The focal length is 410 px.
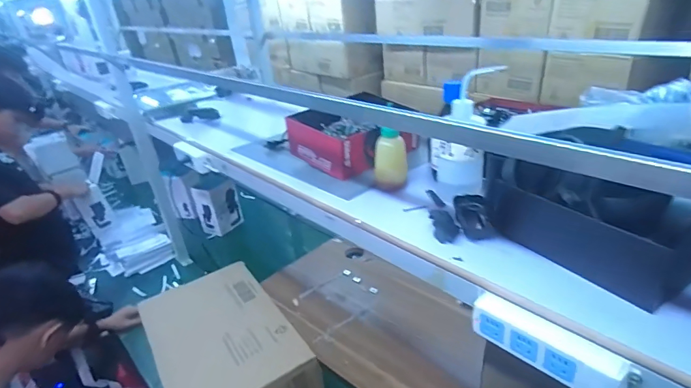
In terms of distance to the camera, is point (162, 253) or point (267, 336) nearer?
point (267, 336)

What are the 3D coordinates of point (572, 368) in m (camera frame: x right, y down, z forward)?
(0.244, 0.188, 0.414)

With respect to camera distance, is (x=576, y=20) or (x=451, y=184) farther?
(x=576, y=20)

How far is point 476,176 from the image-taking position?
26.68 inches

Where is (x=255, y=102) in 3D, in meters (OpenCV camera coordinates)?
(-0.330, -0.337, 1.548)

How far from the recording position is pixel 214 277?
1.11 m

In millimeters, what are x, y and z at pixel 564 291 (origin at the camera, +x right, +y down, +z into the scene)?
(282, 126, 500)

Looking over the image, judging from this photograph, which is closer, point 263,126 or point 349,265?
point 349,265

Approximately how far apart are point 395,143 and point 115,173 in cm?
211.4

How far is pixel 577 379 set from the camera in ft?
1.35

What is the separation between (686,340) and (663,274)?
2.79 inches

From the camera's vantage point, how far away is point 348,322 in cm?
121.6

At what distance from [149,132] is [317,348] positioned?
2.873 ft

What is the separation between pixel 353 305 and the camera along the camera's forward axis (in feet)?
4.19

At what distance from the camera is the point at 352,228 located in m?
0.68

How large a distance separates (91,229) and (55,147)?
49.9cm

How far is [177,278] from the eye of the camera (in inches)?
61.51

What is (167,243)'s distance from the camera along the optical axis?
1657mm

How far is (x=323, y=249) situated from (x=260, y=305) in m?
0.59

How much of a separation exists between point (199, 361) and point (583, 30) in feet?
4.29

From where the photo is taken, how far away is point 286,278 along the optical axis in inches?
57.64

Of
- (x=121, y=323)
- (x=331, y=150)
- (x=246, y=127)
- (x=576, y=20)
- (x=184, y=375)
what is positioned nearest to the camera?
(x=331, y=150)

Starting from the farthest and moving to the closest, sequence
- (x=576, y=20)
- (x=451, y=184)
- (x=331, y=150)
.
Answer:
(x=576, y=20), (x=331, y=150), (x=451, y=184)
